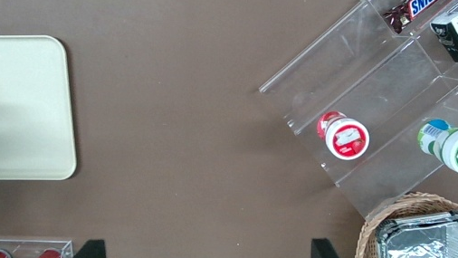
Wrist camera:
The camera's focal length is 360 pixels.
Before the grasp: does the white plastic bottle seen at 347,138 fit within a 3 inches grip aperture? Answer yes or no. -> Yes.
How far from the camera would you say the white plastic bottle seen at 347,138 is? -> About 17 inches from the camera.
